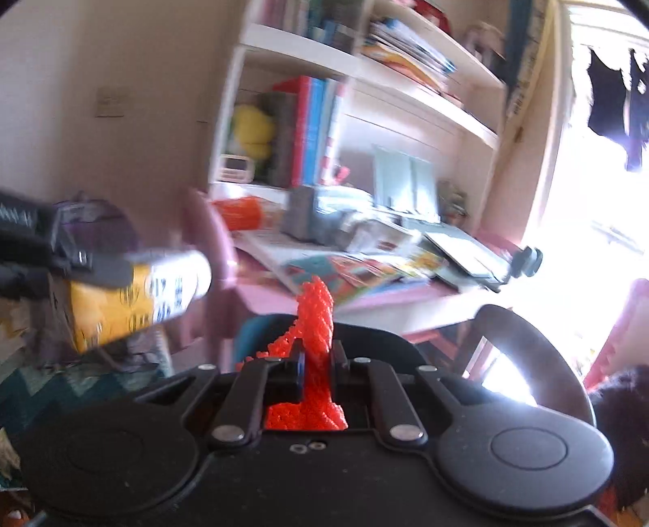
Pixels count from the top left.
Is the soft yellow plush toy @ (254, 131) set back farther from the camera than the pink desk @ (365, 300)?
Yes
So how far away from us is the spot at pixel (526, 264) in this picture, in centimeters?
56.7 centimeters
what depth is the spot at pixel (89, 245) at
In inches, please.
23.3 inches
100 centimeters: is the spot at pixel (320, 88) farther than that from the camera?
No
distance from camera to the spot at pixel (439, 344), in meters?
1.421 meters
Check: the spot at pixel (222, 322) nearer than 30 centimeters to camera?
No
